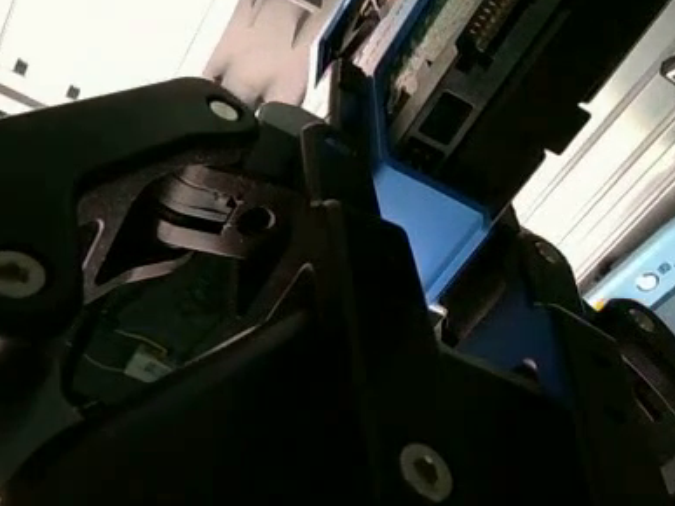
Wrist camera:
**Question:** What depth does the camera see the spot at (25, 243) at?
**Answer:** It's roughly 72 mm from the lens.

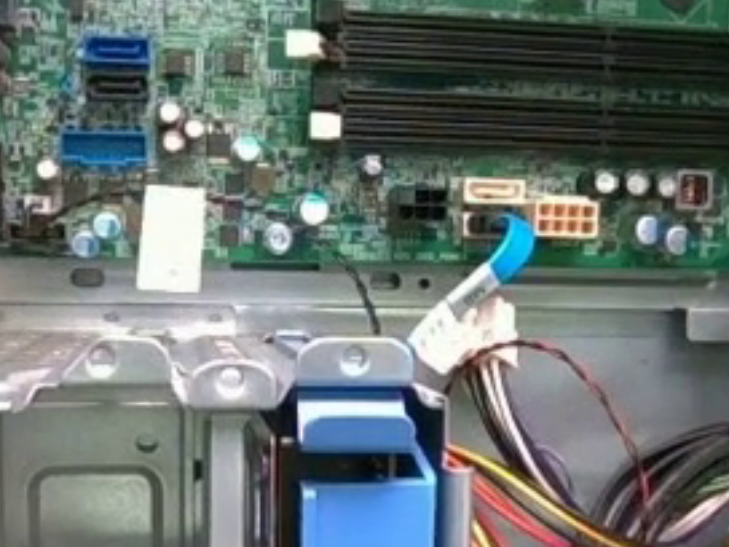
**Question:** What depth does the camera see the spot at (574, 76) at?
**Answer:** It's roughly 305 mm from the lens.

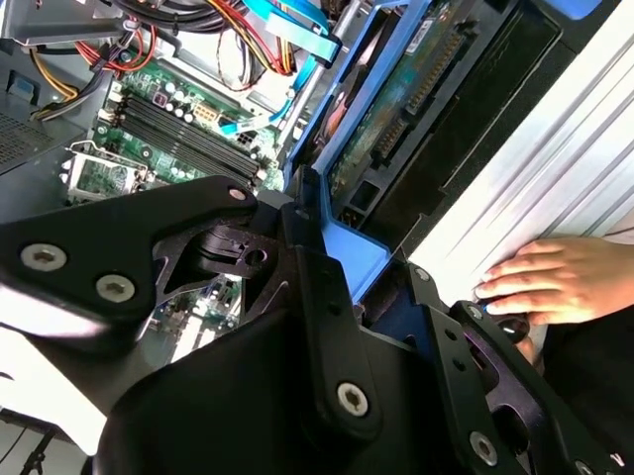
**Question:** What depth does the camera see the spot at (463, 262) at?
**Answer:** It's roughly 454 mm from the lens.

